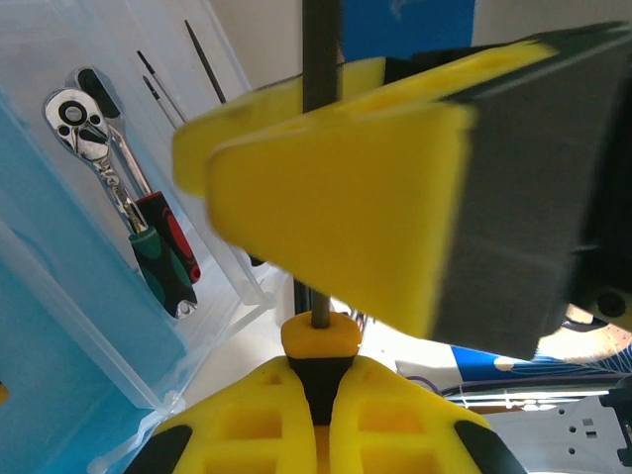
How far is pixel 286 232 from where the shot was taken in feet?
0.188

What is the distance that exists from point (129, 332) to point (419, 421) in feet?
0.682

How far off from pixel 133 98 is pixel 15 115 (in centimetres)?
6.2

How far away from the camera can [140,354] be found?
22.9 cm

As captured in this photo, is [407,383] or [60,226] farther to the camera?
[60,226]

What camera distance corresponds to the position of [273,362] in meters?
0.087

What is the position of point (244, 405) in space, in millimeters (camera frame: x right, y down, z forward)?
(-13, 31, 71)

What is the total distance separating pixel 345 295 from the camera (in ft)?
0.187

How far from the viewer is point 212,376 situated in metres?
0.380

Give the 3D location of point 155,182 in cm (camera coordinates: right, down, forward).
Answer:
(-10.8, -3.7, 26.1)

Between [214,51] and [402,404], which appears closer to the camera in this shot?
[402,404]

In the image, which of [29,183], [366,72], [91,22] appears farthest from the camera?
[91,22]

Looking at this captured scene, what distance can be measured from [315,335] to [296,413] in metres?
0.019

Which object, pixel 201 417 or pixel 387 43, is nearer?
pixel 201 417

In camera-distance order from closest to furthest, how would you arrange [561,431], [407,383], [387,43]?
1. [407,383]
2. [561,431]
3. [387,43]

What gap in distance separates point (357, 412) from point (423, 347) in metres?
0.792

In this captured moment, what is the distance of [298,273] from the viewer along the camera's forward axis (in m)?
0.059

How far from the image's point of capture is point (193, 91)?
0.274 meters

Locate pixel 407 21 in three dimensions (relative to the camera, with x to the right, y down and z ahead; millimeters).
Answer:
(124, -293, 524)

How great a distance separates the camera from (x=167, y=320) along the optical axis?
0.255 metres

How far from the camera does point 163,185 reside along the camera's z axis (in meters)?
0.263

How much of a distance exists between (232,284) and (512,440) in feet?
1.076

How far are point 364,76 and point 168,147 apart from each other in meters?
0.183
